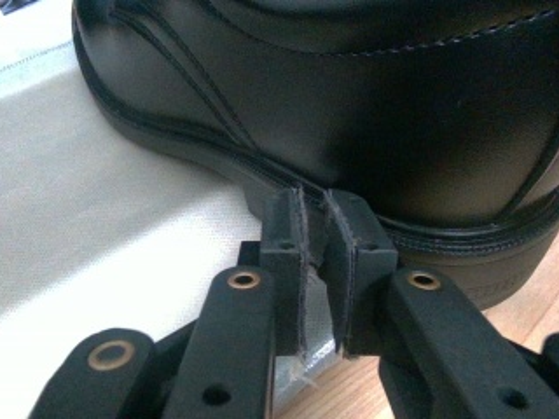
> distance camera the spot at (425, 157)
It's roughly 95mm from the lens.
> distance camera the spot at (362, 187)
It's roughly 93mm from the lens.
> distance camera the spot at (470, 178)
It's roughly 95mm from the lens.
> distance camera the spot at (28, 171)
It's roughly 178mm from the lens.
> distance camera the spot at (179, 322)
It's roughly 132mm from the lens.
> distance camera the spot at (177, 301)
It's roughly 137mm from the lens.
